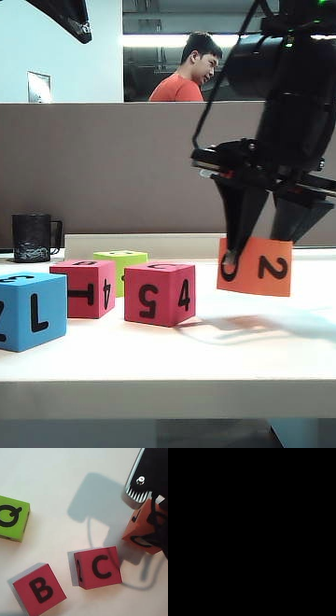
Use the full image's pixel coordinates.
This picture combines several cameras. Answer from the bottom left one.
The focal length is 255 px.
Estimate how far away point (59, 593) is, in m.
0.325
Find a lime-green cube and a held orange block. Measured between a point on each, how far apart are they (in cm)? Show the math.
Lime-green cube: pixel (4, 517), depth ≈ 32.8 cm
Held orange block: pixel (143, 532), depth ≈ 32.3 cm
Difference across the image ≈ 17.8 cm
Depth difference = 32.8 − 32.3 = 0.5 cm
Distance = √(difference across the image² + depth difference²) = √(17.8² + 0.5²) = 17.8 cm
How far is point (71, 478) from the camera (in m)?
0.401
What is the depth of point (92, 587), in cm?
33.2
